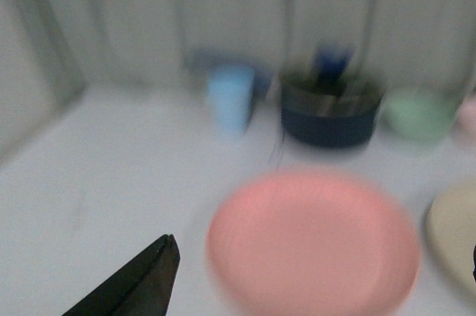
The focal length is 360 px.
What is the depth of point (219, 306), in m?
0.341
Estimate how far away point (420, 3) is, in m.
0.565
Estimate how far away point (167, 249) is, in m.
0.094
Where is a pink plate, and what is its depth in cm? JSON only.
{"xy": [312, 249], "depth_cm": 39.8}
